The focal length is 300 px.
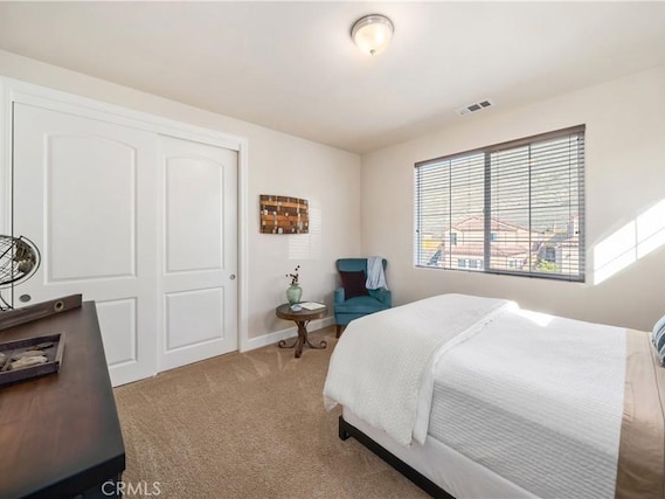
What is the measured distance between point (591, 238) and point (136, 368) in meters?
4.07

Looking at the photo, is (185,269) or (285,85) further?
(185,269)

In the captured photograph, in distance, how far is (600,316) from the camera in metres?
2.41

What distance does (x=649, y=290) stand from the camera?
7.19 ft

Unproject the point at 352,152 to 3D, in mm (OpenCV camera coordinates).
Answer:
(303, -1427, 4348)

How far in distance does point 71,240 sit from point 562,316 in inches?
163

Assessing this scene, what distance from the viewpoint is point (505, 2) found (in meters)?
1.59

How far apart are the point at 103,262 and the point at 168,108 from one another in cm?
149

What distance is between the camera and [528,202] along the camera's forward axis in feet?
9.29

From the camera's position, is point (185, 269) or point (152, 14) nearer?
point (152, 14)

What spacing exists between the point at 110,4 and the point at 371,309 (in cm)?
324

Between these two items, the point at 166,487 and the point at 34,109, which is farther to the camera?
the point at 34,109

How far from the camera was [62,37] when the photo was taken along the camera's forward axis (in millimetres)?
1953

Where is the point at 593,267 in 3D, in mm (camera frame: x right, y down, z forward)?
(2203, 147, 2439)

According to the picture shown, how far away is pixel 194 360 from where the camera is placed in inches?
119

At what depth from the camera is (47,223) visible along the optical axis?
7.40ft

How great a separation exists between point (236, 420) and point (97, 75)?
9.31 ft

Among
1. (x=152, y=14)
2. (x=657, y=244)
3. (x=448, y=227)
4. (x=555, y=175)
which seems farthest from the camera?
(x=448, y=227)

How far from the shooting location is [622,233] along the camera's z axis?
2291 millimetres

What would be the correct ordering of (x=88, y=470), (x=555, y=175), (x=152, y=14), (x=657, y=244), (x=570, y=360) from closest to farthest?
(x=88, y=470) → (x=570, y=360) → (x=152, y=14) → (x=657, y=244) → (x=555, y=175)

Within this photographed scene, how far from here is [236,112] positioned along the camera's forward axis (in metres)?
3.04

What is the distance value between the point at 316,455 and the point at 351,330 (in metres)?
0.74

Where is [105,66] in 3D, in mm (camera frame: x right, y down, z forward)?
(-1680, -1366, 2253)
